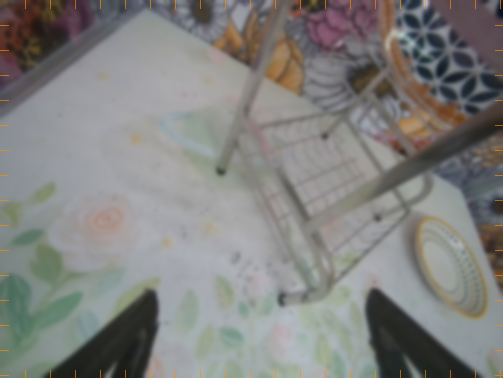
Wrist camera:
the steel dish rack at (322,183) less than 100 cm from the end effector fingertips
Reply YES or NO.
YES
